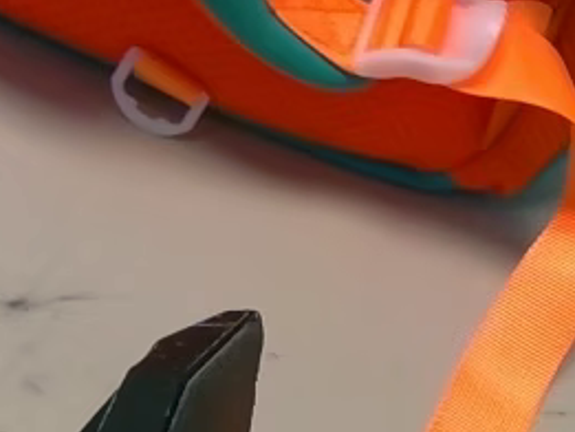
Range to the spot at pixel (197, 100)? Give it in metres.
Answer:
Approximately 0.266m
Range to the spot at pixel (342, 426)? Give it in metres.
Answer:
Approximately 0.211m
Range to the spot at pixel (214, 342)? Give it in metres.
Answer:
Approximately 0.109m
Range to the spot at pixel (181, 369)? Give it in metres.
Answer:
Approximately 0.101m
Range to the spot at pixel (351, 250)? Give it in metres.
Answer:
Approximately 0.260m
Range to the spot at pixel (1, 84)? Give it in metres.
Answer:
Approximately 0.268m
